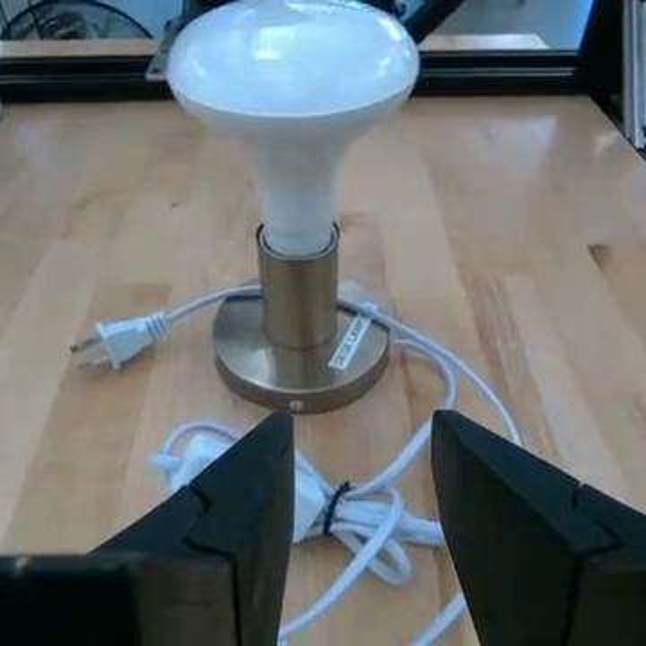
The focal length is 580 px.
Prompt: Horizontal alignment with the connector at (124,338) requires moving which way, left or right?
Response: left

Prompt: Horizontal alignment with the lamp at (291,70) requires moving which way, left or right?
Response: left

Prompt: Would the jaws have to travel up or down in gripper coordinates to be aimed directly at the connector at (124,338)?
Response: down

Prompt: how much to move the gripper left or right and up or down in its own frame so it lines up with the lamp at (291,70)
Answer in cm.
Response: 1.6 cm left, 7.1 cm up

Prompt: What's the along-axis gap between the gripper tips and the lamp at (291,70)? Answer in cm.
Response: 12.2 cm

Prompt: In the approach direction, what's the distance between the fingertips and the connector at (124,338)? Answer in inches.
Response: 7.9 in

